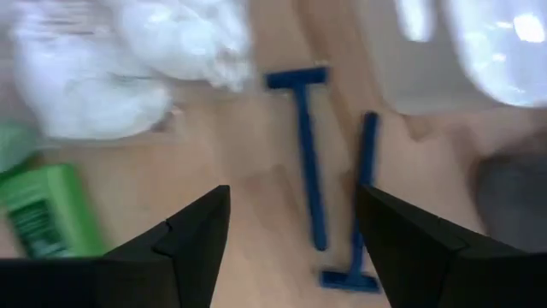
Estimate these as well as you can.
Q: What is the range offset of pixel column 226, row 154 behind pixel column 393, row 251?
(A) 20.4 centimetres (B) 9.7 centimetres
A: (B) 9.7 centimetres
Q: What is the range offset of pixel column 440, row 159 behind pixel column 420, row 292?
(A) 12.2 centimetres (B) 24.3 centimetres
A: (A) 12.2 centimetres
Q: Does the gap between the lens and pixel column 464, row 115 exceed 7.9 centimetres?
(A) No (B) Yes
A: (B) Yes
Q: Pixel column 525, row 119 closer than 10 centimetres to the lens?
(A) Yes (B) No
A: (B) No
Q: Give me the range from the camera to pixel column 318, row 233.
(A) 71.9 centimetres (B) 17.4 centimetres (C) 8.6 centimetres (D) 35.4 centimetres
A: (B) 17.4 centimetres
Q: Roughly how far is pixel column 226, row 154 from pixel column 393, row 251 in the actual scene?
(A) 12.0 centimetres (B) 8.1 centimetres (C) 17.7 centimetres (D) 5.5 centimetres
A: (A) 12.0 centimetres
Q: Compute the norm of the vector from pixel column 464, row 115 to pixel column 318, row 233.
(A) 18.7 centimetres (B) 13.1 centimetres (C) 26.5 centimetres (D) 9.2 centimetres
A: (B) 13.1 centimetres
